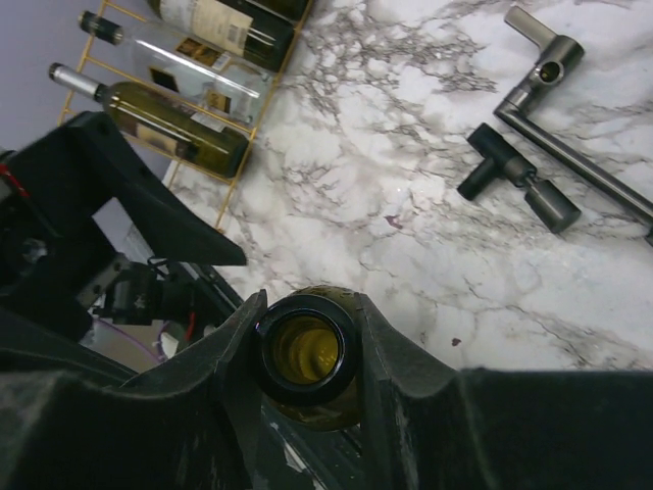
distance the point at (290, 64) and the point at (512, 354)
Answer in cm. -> 51.5 cm
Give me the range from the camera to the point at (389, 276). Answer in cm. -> 44.4 cm
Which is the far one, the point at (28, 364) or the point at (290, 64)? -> the point at (290, 64)
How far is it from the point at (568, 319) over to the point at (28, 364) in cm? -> 36.8 cm
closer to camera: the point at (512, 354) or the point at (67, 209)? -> the point at (67, 209)
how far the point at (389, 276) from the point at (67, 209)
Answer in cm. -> 31.2 cm
